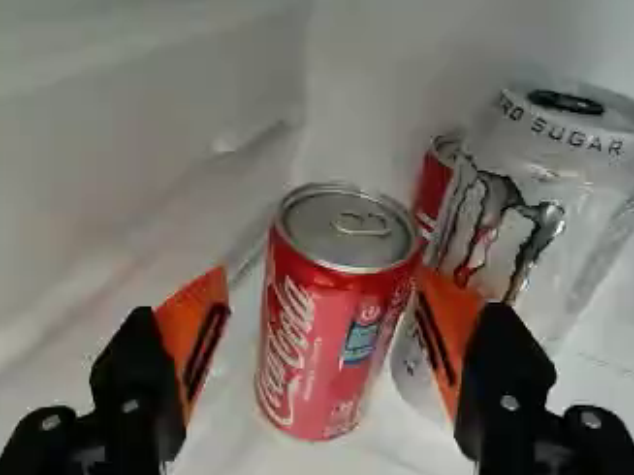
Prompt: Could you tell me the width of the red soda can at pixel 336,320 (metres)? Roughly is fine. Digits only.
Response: 0.05

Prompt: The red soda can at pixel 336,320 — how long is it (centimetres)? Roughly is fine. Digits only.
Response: 10

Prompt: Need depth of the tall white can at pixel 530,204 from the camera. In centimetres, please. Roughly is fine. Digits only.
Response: 15

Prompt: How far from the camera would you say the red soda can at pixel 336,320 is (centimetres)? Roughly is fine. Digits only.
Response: 16

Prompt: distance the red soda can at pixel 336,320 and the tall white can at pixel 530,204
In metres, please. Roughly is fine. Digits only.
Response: 0.07

